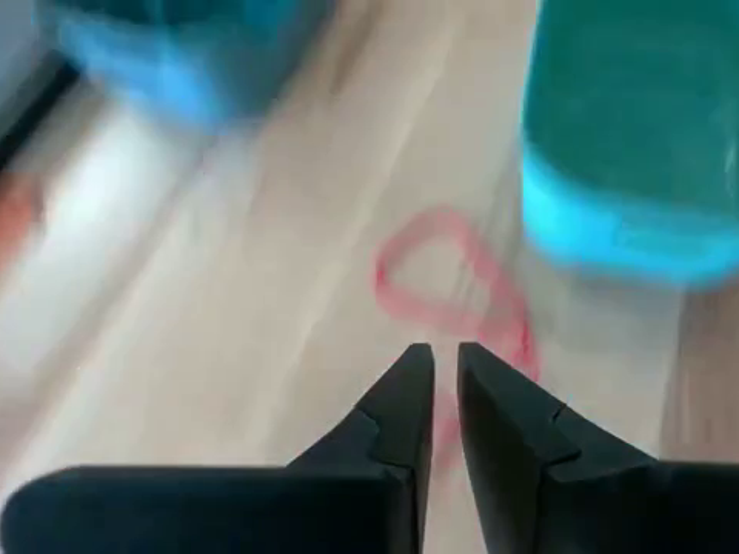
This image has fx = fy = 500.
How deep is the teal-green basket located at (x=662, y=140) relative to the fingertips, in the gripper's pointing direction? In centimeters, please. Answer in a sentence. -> To be level with the teal-green basket located at (x=662, y=140), the gripper must still advance 13.5 cm.
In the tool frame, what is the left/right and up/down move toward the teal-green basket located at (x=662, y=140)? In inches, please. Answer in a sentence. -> The in-plane displacement from the gripper axis to the teal-green basket located at (x=662, y=140) amounts to 4.2 in right and 1.5 in up.
